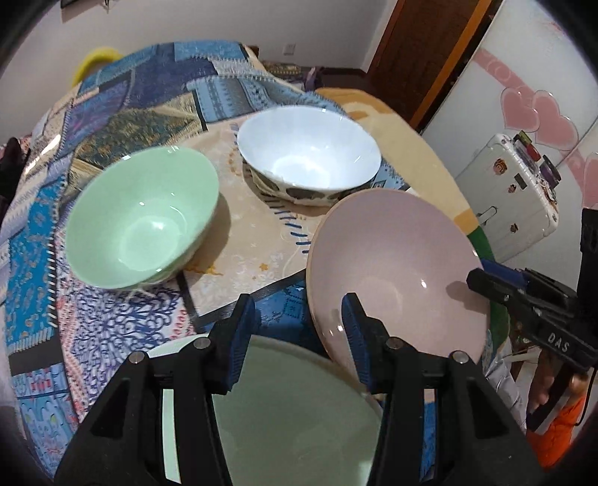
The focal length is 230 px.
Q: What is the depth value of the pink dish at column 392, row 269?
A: Somewhere near 18.8 centimeters.
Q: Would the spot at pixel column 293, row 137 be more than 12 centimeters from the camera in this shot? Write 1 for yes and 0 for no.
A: 1
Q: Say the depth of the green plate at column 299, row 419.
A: Its depth is about 11.5 centimeters.
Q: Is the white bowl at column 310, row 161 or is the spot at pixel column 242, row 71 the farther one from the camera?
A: The spot at pixel column 242, row 71 is the farther one.
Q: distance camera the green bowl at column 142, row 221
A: That's 18.4 centimeters.
